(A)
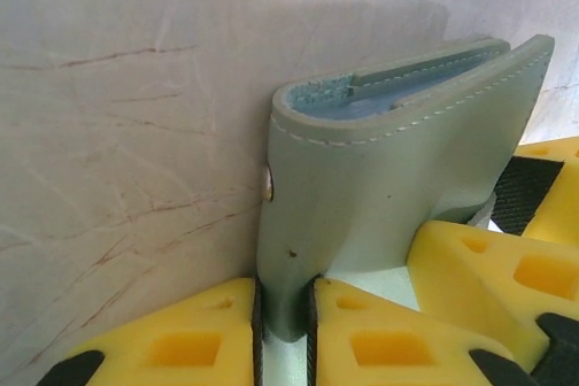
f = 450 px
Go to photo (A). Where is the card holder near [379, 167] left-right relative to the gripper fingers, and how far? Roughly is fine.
right by 15 mm
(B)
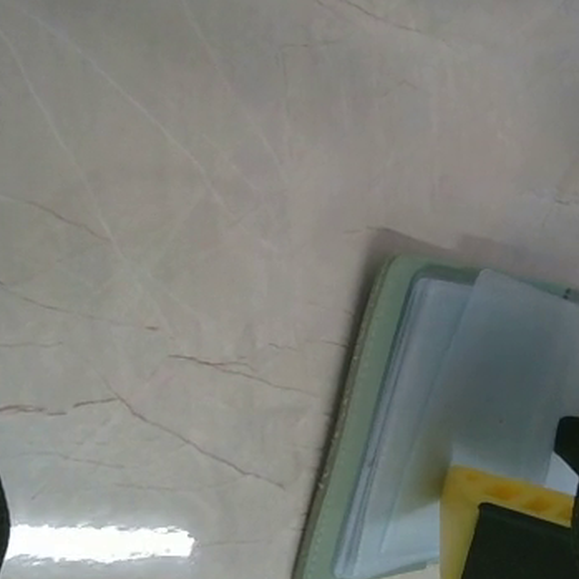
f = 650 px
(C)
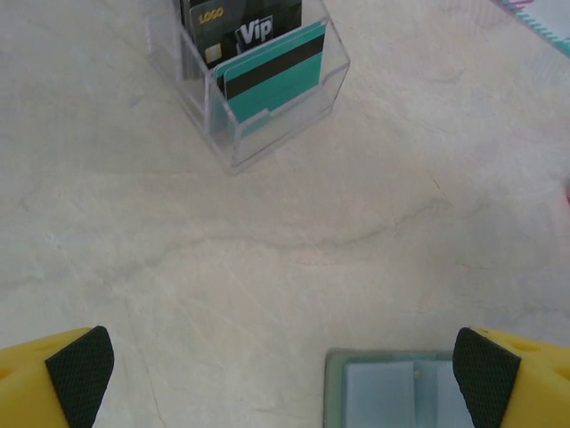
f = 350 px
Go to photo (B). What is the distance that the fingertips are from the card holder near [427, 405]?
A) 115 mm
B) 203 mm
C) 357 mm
A
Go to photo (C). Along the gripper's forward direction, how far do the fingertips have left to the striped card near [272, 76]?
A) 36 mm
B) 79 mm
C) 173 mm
C
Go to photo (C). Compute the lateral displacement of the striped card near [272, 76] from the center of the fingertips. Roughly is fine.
left by 5 mm
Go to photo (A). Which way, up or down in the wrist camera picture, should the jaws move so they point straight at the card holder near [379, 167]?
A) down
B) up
B
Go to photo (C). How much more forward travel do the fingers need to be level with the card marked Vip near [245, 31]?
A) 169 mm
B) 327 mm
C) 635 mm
A
